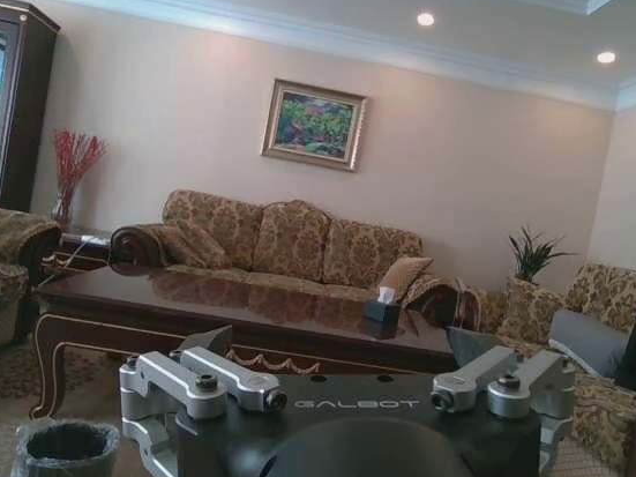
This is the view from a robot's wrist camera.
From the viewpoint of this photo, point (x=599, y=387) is 1.80 meters away.
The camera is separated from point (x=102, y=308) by 1.65 meters.
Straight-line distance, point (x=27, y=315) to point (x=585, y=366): 2.77 meters.
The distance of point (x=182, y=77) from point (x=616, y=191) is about 3.75 meters.
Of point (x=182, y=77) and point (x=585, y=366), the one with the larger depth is point (x=182, y=77).
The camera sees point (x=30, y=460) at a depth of 1.05 meters.
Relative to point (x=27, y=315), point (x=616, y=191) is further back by 1.42 meters.
